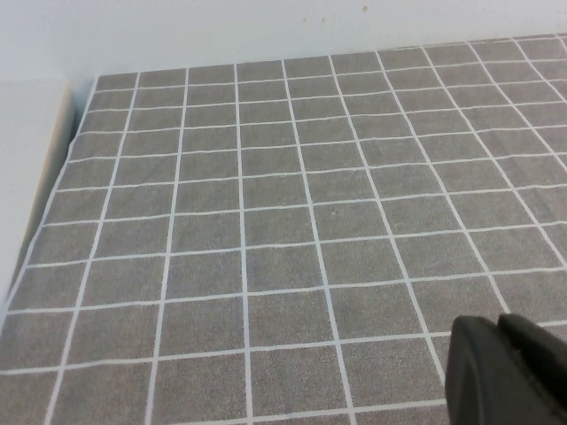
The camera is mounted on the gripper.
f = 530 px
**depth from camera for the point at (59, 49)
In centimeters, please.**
53.0 cm.

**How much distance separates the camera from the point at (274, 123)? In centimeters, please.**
46.8 cm.

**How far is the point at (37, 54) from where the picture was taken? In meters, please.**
0.530 m.

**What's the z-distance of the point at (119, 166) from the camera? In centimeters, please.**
42.7 cm.

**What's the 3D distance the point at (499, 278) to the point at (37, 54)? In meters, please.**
0.468 m.

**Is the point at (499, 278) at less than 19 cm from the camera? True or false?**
False.

